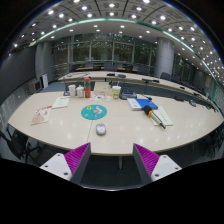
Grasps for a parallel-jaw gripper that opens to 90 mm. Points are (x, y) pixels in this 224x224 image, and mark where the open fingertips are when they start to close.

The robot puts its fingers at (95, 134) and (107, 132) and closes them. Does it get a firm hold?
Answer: Yes

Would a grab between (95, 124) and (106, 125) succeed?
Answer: No

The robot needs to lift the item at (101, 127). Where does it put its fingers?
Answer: [[94, 129], [107, 129]]

